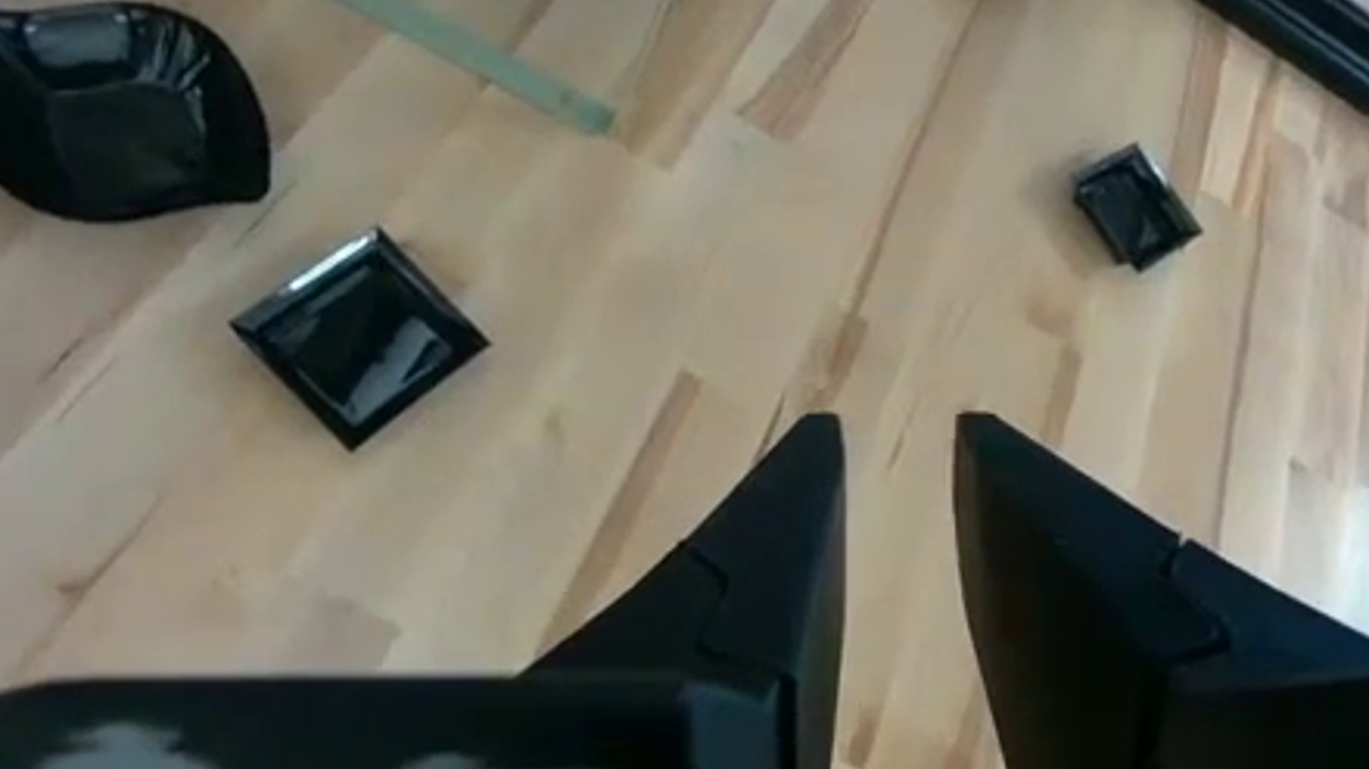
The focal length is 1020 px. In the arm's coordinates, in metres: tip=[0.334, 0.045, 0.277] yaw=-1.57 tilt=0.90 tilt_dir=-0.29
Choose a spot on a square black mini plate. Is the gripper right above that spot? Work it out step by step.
Square black mini plate: at (356, 331)
Going straight down, the gripper lands at: (569, 718)
Offset right in the image ≈ -0.093 m
Offset up in the image ≈ 0.123 m
Image right, in the arm's axes = (cos(yaw), sin(yaw)) = (cos(-1.57), sin(-1.57)) = (0.001, -1.000)
Image up, in the arm's axes = (-sin(yaw), cos(yaw)) = (1.000, 0.001)
Move = offset right * image right + offset up * image up = -0.093 * (0.001, -1.000) + 0.123 * (1.000, 0.001) = (0.123, 0.093) m
Target = tip + move = (0.334, 0.045) + (0.123, 0.093) = (0.457, 0.138) m
Distance to move = sqrt(0.123^2 + 0.093^2) = 0.154 m
Lined up (within 0.02 m)? 0.154 >= 0.02, so no
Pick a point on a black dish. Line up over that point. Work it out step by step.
Black dish: at (101, 88)
Going straight down, the gripper lands at: (569, 718)
Offset right in the image ≈ -0.190 m
Offset up in the image ≈ 0.191 m
Image right, in the arm's axes = (cos(yaw), sin(yaw)) = (cos(-1.57), sin(-1.57)) = (0.001, -1.000)
Image up, in the arm's axes = (-sin(yaw), cos(yaw)) = (1.000, 0.001)
Move = offset right * image right + offset up * image up = -0.190 * (0.001, -1.000) + 0.191 * (1.000, 0.001) = (0.191, 0.190) m
Target = tip + move = (0.334, 0.045) + (0.191, 0.190) = (0.525, 0.235) m
Distance to move = sqrt(0.191^2 + 0.190^2) = 0.269 m
Already lined up (within 0.02 m)? 0.269 >= 0.02, so no
